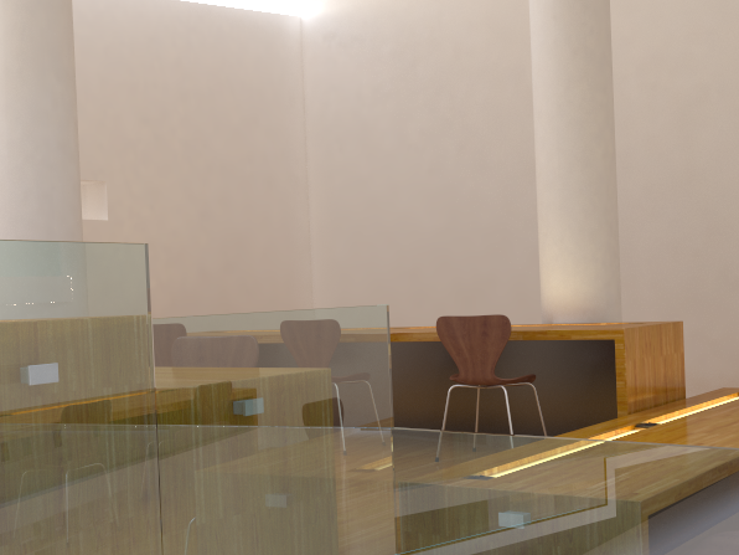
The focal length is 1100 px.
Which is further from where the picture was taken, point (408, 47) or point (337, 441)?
point (408, 47)

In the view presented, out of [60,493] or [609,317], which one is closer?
[60,493]

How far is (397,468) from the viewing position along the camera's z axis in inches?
131

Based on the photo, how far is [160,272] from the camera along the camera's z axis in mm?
7669

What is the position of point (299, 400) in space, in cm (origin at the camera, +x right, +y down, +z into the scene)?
(-19, 33, 293)

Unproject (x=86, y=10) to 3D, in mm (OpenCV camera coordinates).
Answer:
(-1872, -1761, 7216)

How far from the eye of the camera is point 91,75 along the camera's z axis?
7223 millimetres

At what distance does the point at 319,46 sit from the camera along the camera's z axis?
905 centimetres

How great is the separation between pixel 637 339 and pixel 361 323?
2240mm

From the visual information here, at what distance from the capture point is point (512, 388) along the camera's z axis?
6088 mm

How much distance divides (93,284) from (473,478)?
1369 millimetres

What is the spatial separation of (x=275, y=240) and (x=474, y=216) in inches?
63.2

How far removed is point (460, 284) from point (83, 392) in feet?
20.4

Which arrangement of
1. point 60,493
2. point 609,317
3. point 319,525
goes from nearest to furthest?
point 60,493, point 319,525, point 609,317

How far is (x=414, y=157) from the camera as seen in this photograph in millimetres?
8552

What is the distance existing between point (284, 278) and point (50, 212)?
4.35m

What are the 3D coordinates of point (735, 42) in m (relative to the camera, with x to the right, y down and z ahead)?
(2.31, -1.48, 7.21)

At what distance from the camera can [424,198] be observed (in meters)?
8.51

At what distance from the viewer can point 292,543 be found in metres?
2.87

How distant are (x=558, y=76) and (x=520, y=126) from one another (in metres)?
2.06

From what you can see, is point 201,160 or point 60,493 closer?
point 60,493

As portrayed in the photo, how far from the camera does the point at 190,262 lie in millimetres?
7924

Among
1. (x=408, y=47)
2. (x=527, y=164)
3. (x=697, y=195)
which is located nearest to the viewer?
(x=697, y=195)
